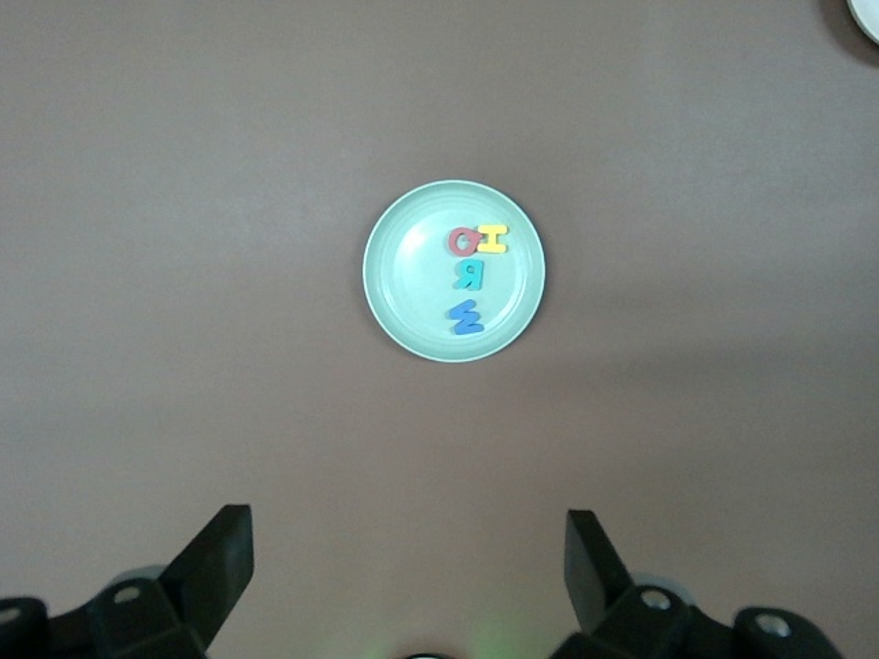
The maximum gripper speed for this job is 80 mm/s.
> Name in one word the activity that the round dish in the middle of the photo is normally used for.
Eating
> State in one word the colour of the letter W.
Blue
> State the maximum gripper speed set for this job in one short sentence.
The maximum gripper speed is 80 mm/s.
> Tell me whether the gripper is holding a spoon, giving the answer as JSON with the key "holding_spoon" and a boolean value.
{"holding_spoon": false}
> For a two-finger grasp, how wide is the mint plate at pixel (397, 295)? No need to be exact.
Probably around 201 millimetres.
